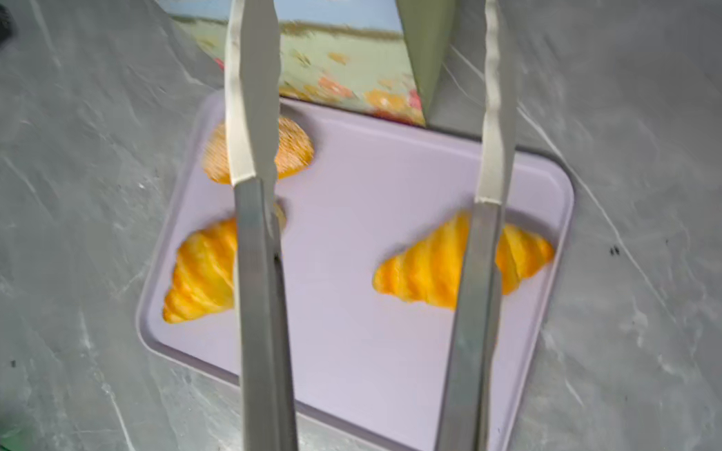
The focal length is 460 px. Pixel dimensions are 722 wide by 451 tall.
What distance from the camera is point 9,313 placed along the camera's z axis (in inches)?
21.01

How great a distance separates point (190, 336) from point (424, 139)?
298mm

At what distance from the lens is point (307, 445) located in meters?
0.420

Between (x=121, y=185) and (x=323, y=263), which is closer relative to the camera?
(x=323, y=263)

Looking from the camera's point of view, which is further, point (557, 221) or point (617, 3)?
point (617, 3)

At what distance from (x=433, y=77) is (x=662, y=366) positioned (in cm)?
30.0

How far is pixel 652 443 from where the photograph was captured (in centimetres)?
35.8

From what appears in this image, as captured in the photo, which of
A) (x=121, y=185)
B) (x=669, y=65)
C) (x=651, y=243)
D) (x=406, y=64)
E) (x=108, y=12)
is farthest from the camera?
(x=108, y=12)

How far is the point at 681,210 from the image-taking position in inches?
15.36

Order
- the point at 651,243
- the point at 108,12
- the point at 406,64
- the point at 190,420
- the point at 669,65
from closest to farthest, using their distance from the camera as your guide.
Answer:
the point at 406,64
the point at 651,243
the point at 669,65
the point at 190,420
the point at 108,12

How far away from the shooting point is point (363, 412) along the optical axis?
1.354 ft

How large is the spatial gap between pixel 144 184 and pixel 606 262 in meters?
0.471

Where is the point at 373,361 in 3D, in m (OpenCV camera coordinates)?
(0.012, 0.118, 0.420)

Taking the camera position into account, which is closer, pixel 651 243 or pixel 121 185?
pixel 651 243

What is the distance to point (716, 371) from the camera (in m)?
0.359

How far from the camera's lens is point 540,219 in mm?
412

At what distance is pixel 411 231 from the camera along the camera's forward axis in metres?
0.437

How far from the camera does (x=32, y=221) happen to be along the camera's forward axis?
1.808 ft

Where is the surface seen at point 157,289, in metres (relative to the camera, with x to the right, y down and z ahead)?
(-0.215, 0.065, 0.489)

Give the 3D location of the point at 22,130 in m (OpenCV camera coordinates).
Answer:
(-0.414, -0.107, 0.581)

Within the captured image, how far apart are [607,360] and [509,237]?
0.126 metres

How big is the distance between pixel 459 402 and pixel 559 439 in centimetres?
35.3

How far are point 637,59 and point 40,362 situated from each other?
670 mm
